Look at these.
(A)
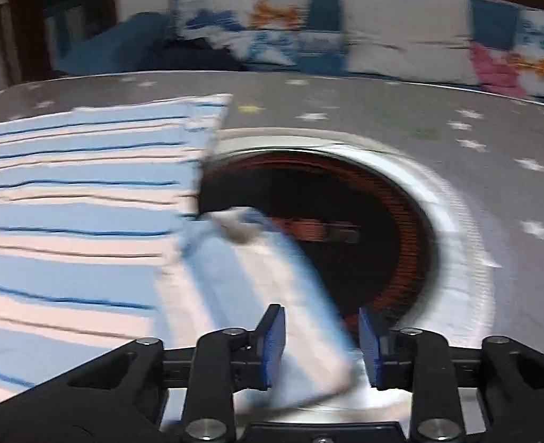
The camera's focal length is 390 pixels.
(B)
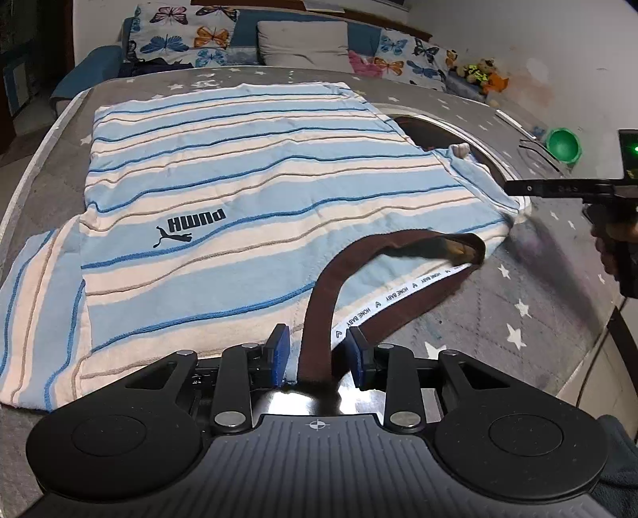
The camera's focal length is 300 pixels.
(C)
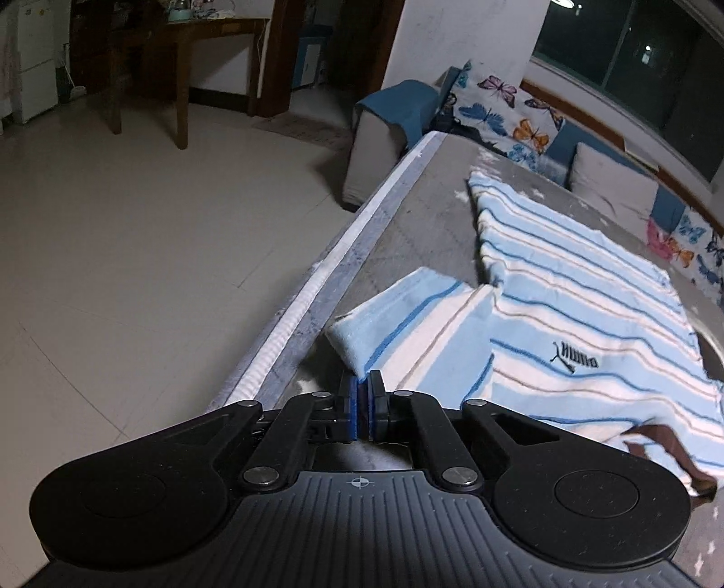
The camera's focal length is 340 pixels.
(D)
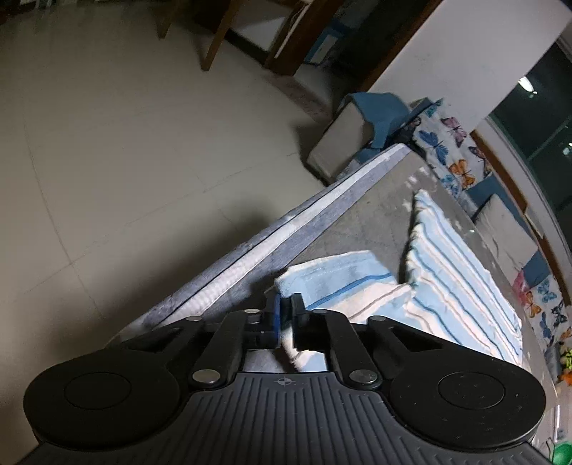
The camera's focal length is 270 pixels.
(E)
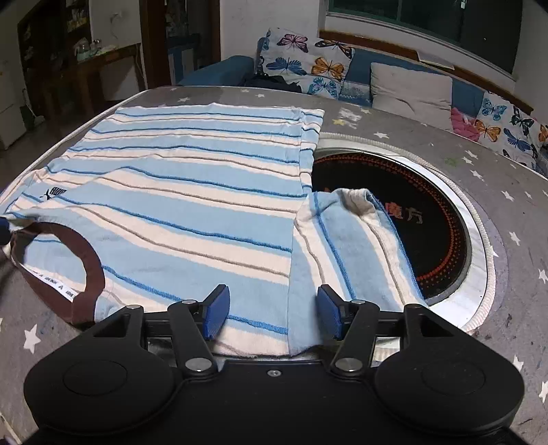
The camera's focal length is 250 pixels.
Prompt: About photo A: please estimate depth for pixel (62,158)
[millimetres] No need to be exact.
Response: approximately 367 mm

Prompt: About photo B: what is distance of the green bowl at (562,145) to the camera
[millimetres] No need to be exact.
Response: approximately 1274 mm

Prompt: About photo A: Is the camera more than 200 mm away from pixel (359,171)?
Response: yes

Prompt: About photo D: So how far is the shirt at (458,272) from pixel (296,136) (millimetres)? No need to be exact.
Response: approximately 1481 mm

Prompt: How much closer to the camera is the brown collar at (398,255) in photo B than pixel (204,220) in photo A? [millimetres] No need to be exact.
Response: 53 mm

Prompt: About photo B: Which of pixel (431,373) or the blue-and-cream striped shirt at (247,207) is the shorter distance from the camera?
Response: pixel (431,373)

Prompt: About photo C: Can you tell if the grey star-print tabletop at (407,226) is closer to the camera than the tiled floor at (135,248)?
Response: yes

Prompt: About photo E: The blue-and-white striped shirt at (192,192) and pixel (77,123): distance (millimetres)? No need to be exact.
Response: approximately 3196 mm

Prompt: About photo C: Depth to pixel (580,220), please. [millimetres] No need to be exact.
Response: approximately 452 mm

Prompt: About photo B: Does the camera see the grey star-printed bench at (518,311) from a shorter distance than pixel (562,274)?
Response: yes

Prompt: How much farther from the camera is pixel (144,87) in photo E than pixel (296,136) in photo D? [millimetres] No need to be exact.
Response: 409 mm

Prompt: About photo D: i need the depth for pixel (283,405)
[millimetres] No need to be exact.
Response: approximately 53 mm

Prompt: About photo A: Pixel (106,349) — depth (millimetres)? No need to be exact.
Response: approximately 202 mm

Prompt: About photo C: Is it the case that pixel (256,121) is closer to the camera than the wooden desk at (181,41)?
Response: no

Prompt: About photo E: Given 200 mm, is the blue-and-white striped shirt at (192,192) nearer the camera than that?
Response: no

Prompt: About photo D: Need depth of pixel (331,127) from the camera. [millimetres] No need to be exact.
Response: approximately 1262 mm

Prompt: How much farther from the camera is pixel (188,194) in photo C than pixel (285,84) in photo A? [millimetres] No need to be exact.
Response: 857 mm

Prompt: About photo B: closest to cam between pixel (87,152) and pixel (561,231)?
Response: pixel (87,152)

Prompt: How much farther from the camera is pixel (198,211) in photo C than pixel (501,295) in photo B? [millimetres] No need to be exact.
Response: 1067 mm

